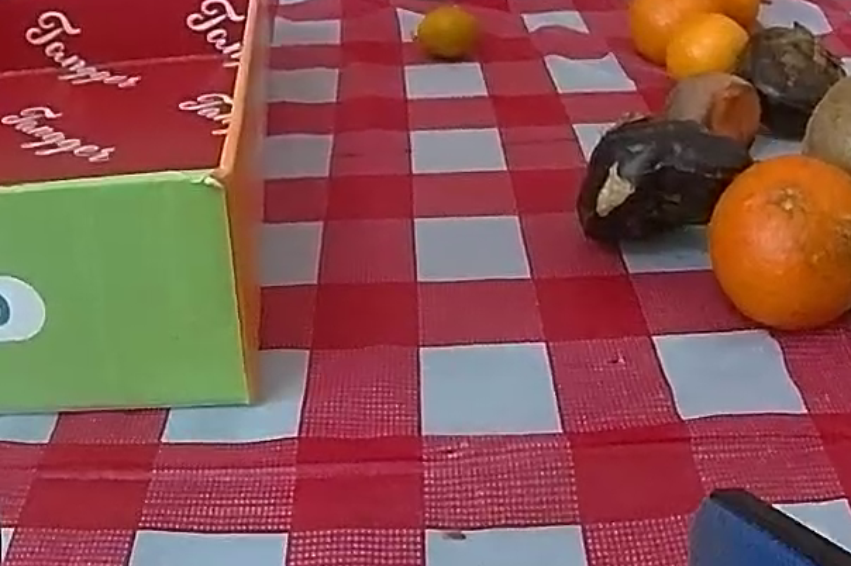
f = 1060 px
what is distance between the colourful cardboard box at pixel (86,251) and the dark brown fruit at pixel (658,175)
The distance is about 14.1 centimetres.

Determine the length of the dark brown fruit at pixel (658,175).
About 4.5 centimetres.

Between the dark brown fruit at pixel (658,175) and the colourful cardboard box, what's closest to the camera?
Going with the colourful cardboard box.

